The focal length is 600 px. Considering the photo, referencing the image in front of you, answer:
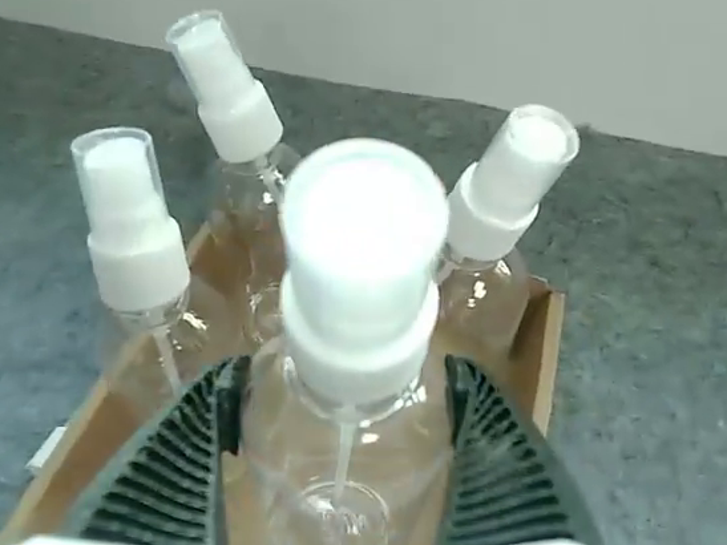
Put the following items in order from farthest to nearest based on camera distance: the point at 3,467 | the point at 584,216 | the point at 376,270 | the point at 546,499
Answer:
the point at 584,216, the point at 3,467, the point at 546,499, the point at 376,270

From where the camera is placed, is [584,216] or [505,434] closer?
[505,434]

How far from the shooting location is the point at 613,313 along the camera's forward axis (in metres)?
0.277

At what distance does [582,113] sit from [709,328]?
0.466 ft

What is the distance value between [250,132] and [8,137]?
0.242 m

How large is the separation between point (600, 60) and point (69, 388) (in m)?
0.306

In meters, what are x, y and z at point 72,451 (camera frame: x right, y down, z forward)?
(-0.095, 0.058, 0.198)

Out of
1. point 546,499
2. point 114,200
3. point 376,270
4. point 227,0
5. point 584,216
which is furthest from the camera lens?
point 227,0

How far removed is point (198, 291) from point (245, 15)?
256 millimetres

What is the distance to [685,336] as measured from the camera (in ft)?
0.886

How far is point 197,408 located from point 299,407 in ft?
0.055

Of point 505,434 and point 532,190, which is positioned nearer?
point 505,434

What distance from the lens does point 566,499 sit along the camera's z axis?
0.085 m

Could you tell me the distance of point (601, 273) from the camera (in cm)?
29.1

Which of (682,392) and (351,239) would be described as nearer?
(351,239)

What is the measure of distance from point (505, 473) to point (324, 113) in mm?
301

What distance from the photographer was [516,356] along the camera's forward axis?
259 mm

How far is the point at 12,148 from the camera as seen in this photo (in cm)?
34.3

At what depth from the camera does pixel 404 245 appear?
0.061 meters

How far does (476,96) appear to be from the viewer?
35.7cm

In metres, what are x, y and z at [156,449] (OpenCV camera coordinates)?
(-0.030, 0.026, 0.088)

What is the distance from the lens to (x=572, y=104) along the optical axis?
0.344 m

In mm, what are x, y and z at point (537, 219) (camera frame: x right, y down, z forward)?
(90, -27, 310)
